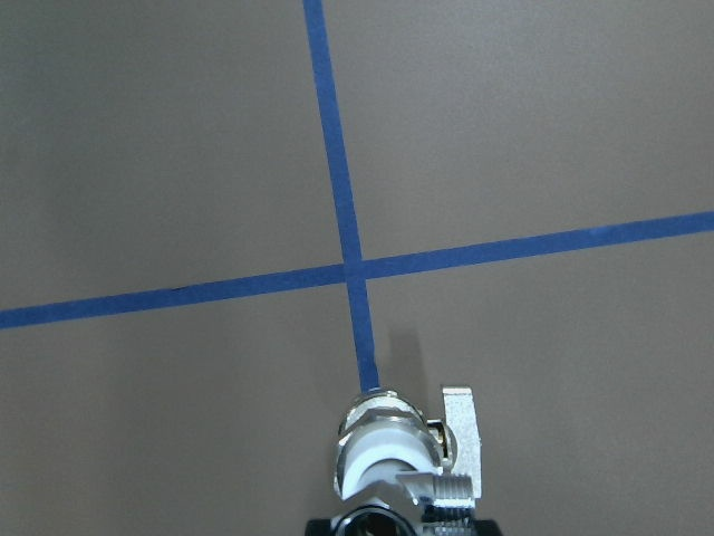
> From the camera's point of view, how much farther is the spot at pixel x=308, y=342 than the pipe at x=449, y=487?
approximately 113 mm
> What's the depth to the spot at pixel x=472, y=251?
approximately 267 mm
> Of the two, the spot at pixel x=661, y=474 and the valve at x=379, y=448, which is closest to the camera?
the valve at x=379, y=448
> Estimate the distance from the camera to the spot at pixel x=423, y=276.
approximately 269 mm
> Determine the distance from the spot at pixel x=308, y=342 to the spot at pixel x=472, y=251.
approximately 98 mm
> The spot at pixel x=512, y=347 — depth?
approximately 265 mm
